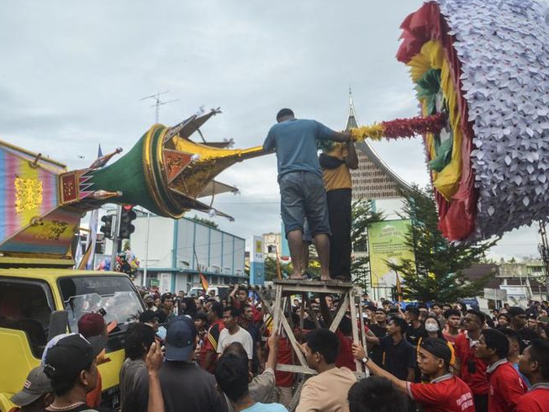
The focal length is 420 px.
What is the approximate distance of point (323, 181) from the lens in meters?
4.46

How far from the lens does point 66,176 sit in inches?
256

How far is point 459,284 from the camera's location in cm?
2022

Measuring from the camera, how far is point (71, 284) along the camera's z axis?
15.3 ft

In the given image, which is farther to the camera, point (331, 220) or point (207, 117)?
point (207, 117)

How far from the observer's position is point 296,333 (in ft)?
19.6

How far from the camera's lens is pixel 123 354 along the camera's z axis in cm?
463

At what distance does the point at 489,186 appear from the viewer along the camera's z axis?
2.80 meters

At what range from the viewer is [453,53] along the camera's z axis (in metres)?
2.93

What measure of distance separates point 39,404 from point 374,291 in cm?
2551

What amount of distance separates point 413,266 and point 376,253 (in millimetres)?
2168

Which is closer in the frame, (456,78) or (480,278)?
(456,78)

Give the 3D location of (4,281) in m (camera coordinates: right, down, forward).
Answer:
(-3.12, 0.87, 4.57)

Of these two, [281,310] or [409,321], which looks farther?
[409,321]

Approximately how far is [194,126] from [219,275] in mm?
39308

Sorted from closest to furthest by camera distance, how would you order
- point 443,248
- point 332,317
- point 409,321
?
point 332,317 → point 409,321 → point 443,248

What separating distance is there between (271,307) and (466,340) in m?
2.79

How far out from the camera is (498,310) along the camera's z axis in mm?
12722

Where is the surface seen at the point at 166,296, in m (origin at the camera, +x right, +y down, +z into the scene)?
(-3.18, 2.65, 12.07)

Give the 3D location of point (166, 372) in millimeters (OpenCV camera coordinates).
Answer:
(-742, 1148, 2828)

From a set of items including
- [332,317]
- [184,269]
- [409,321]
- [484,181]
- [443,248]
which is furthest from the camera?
[184,269]

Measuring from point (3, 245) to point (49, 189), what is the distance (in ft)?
3.93

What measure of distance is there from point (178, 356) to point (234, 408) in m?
0.58
